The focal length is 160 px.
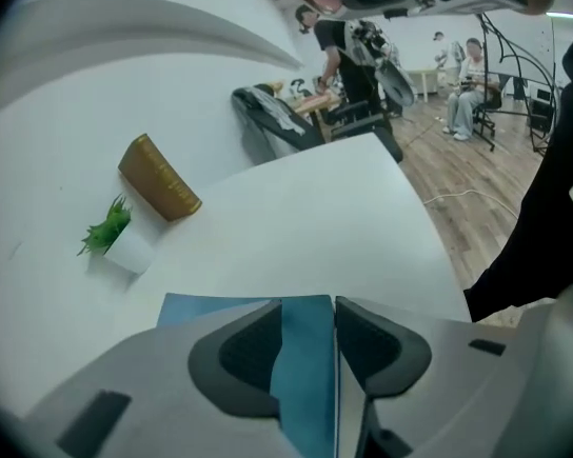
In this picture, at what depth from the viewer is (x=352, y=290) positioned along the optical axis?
12.6cm

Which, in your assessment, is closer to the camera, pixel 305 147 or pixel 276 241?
pixel 276 241

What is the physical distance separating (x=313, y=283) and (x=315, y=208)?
104 mm

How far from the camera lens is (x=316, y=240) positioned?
0.581 ft

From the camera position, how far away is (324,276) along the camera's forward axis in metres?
0.145

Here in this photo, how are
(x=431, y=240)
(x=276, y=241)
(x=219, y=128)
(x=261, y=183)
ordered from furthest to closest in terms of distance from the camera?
(x=219, y=128) → (x=261, y=183) → (x=276, y=241) → (x=431, y=240)

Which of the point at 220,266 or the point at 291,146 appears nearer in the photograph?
the point at 220,266

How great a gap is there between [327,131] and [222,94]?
2.062 meters

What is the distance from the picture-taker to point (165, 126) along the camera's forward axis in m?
0.438

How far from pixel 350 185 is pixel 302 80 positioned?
272.5 centimetres

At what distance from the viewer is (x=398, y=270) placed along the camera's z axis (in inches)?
4.56

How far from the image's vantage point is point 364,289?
0.121 metres

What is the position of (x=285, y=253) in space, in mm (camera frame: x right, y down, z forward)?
(-1, 28, 185)

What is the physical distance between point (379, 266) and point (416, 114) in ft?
11.099

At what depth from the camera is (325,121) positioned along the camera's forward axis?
208.3 cm

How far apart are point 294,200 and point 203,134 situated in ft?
2.069

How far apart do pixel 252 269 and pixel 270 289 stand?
0.040 m

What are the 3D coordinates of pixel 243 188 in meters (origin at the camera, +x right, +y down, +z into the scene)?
(-0.099, -0.091, 0.356)

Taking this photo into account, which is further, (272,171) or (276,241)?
(272,171)

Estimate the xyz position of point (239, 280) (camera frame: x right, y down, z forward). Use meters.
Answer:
(-0.057, 0.063, 0.188)

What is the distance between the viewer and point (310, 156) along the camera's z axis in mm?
324

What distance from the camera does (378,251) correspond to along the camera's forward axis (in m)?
0.136

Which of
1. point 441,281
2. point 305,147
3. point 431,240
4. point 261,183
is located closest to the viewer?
point 441,281
